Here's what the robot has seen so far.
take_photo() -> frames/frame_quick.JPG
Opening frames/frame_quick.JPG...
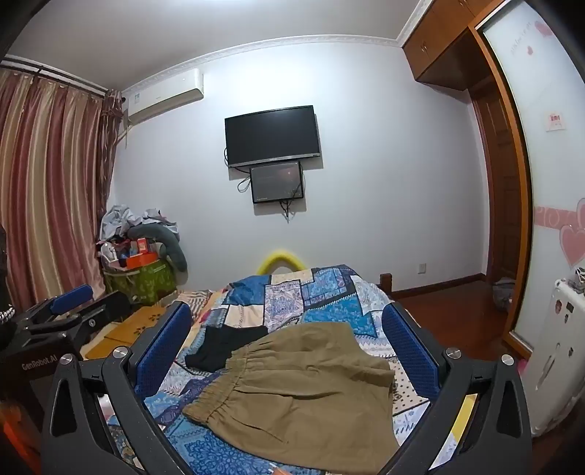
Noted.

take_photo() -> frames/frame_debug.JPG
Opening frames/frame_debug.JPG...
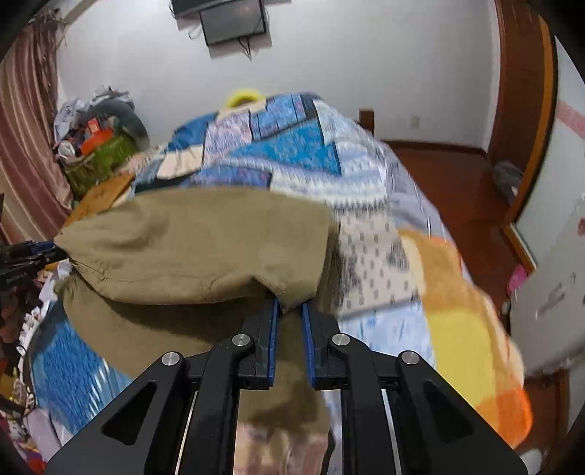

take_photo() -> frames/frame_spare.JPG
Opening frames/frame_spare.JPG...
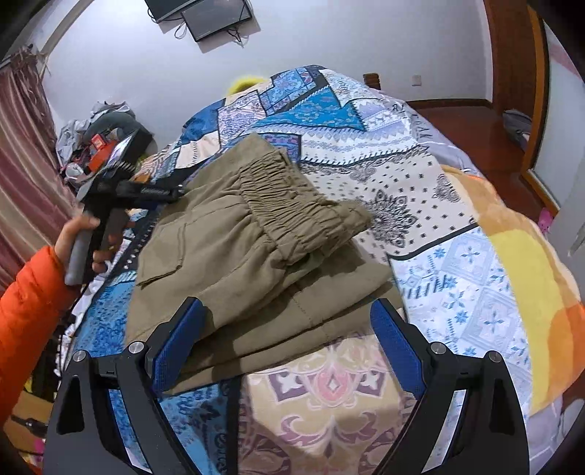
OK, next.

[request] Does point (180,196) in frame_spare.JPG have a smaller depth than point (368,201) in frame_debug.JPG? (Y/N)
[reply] Y
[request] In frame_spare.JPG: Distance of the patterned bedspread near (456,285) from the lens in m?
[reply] 0.17 m
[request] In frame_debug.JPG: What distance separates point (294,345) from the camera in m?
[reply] 0.14 m
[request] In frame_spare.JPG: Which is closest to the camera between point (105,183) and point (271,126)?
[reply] Point (105,183)
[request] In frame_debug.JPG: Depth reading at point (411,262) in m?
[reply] 0.26 m
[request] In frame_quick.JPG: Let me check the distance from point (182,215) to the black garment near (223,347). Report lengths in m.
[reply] 1.49 m
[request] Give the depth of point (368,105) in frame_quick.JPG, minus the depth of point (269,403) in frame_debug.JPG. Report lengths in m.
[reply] 1.46 m
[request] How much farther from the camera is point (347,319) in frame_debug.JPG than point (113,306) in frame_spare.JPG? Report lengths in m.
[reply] 0.07 m
